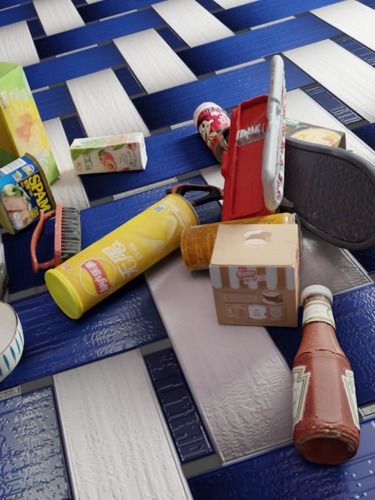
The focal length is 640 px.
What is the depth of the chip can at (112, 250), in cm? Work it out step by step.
Edge pixels: (54, 300), (195, 210)
Real span parallel to the image plane ≈ 22.0 cm
Span in pixels = √((195 − 54)² + (300 − 210)²) = 167 px
Distance = focal length × real span ÷ span in pixels = 640 × 22.0 ÷ 167 = 84.3 cm
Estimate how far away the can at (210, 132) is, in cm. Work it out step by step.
Edge pixels: (199, 105), (227, 148)
Real span parallel to the image plane ≈ 8.5 cm
Span in pixels = √((227 − 199)² + (148 − 105)²) = 51 px
Distance = focal length × real span ÷ span in pixels = 640 × 8.5 ÷ 51 = 106.7 cm
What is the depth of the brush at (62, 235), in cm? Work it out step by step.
Edge pixels: (57, 204), (57, 266)
Real span parallel to the image plane ≈ 8.8 cm
Span in pixels = 266 − 204 = 62 px
Distance = focal length × real span ÷ span in pixels = 640 × 8.8 ÷ 62 = 90.8 cm
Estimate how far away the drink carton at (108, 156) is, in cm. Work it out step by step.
Edge pixels: (71, 158), (146, 150)
Real span parallel to the image plane ≈ 12.6 cm
Span in pixels = √((146 − 71)² + (158 − 150)²) = 75 px
Distance = focal length × real span ÷ span in pixels = 640 × 12.6 ÷ 75 = 107.5 cm
